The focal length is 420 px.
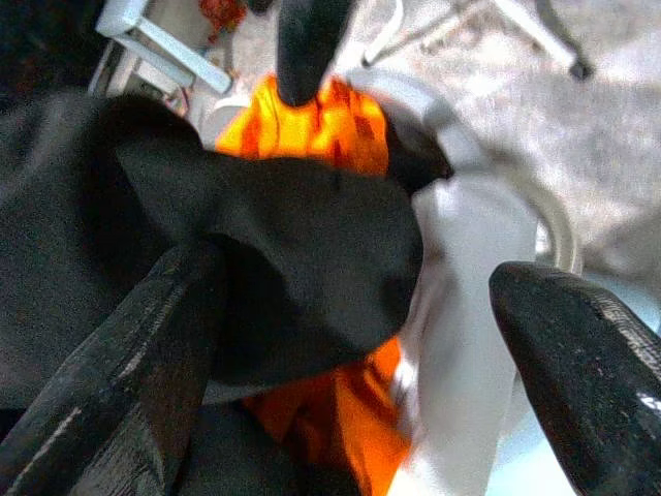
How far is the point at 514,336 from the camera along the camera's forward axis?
0.293 ft

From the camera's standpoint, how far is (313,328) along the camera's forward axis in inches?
4.51

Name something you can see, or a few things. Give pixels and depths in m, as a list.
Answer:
- black garment [289, 248]: 0.111 m

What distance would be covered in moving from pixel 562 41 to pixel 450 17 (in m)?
0.315

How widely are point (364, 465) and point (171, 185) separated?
0.124 m

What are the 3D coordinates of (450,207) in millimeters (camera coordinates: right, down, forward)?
(43, -15, 155)

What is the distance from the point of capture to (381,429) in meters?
0.164

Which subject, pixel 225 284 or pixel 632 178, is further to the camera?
pixel 632 178

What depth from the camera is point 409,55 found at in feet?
3.522

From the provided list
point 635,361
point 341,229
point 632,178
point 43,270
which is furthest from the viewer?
point 632,178

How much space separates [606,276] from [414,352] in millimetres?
623

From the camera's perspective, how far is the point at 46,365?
9.2 centimetres

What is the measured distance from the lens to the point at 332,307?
116 millimetres

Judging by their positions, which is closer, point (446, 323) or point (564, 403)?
point (564, 403)

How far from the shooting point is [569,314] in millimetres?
70

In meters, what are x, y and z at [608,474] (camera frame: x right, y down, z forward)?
(0.039, 0.032, 0.059)

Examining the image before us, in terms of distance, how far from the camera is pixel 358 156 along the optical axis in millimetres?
263

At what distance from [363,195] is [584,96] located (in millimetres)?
782
